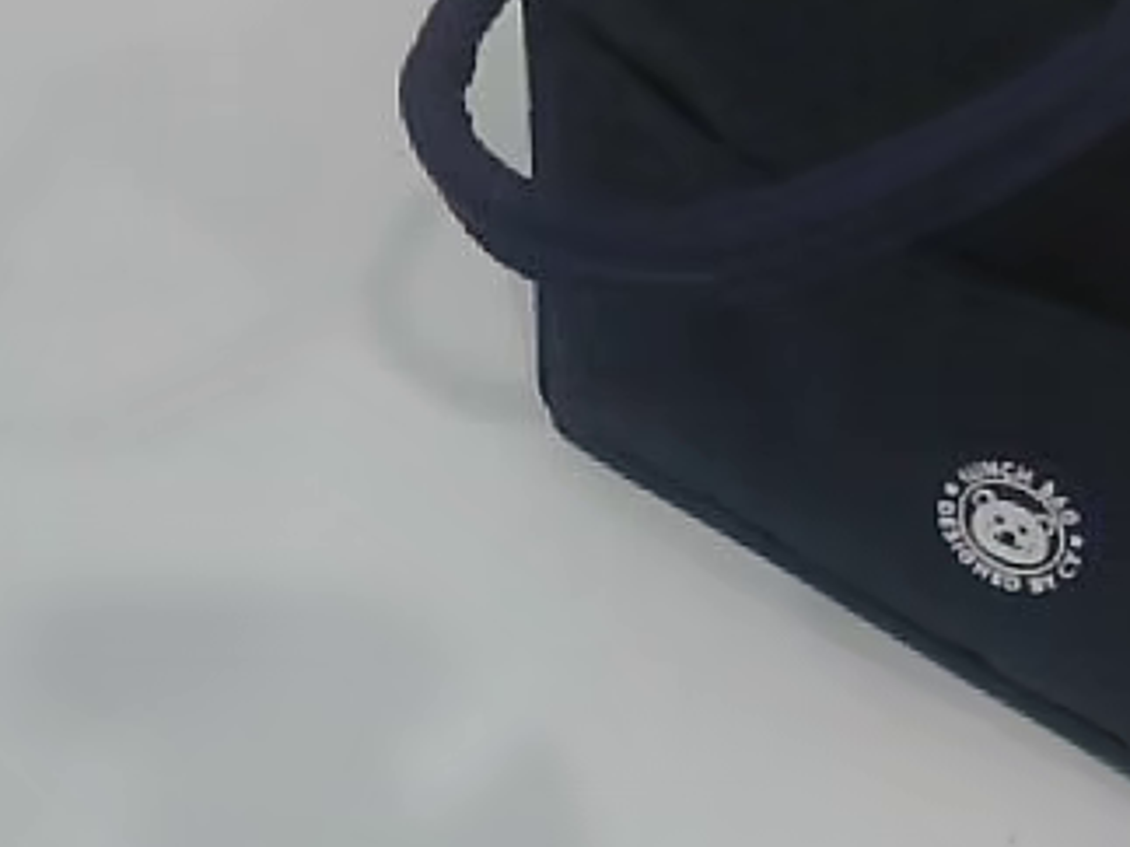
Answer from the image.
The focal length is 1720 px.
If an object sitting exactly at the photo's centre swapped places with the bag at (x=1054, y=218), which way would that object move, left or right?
right

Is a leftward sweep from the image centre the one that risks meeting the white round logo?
no

